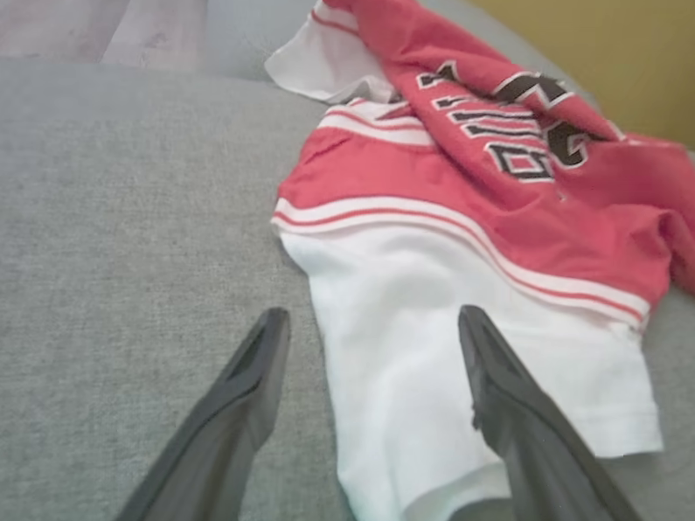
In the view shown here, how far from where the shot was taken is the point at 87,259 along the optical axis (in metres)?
0.142

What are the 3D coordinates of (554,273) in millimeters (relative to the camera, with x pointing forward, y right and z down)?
(170, 85, 5)

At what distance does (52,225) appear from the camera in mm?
150

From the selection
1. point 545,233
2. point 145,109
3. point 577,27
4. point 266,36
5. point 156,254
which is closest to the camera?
point 156,254

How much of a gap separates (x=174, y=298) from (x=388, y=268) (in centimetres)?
7.0

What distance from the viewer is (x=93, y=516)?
0.300 feet

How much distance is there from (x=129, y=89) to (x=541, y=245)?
0.234m

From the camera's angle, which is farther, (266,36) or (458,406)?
(266,36)

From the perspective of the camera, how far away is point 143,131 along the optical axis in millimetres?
210

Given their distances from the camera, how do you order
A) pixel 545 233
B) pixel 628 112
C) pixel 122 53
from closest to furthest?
pixel 545 233 → pixel 628 112 → pixel 122 53

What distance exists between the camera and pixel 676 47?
1.899ft

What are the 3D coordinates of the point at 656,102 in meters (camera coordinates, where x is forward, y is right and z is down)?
(0.609, 0.456, -0.235)

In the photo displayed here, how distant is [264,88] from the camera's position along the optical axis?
298 mm

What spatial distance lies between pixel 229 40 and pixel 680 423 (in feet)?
1.852

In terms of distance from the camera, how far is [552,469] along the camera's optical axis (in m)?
0.062

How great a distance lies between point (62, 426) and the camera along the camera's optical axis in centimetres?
10.4

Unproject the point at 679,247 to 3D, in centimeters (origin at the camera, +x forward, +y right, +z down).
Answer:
(19.3, 15.9, -0.6)

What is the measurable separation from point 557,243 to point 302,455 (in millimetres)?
133

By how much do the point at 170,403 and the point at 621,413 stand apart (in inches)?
5.26

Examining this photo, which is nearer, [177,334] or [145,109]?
[177,334]

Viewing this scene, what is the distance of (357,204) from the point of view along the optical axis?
0.555 feet

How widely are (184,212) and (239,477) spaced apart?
0.120 m

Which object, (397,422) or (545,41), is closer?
(397,422)
